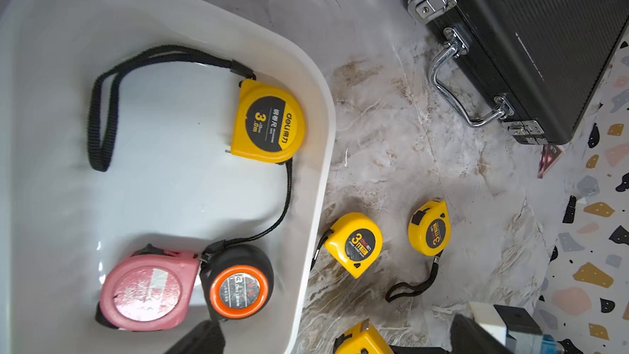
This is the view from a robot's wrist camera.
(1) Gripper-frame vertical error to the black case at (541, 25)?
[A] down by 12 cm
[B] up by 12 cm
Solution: [B] up by 12 cm
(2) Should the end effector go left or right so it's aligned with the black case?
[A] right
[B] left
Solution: [A] right
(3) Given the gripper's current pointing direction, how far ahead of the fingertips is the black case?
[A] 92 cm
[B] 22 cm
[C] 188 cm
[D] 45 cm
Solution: [B] 22 cm
